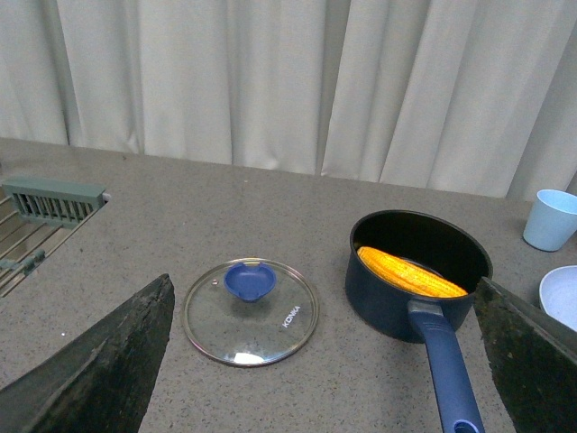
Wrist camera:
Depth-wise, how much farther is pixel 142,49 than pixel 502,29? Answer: 9.9 centimetres
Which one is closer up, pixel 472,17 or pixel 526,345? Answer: Pixel 526,345
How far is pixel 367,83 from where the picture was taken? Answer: 64.4 centimetres
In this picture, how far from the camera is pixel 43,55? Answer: 73.1 centimetres
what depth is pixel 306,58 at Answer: 63.7 centimetres
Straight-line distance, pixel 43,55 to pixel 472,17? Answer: 81.1 centimetres
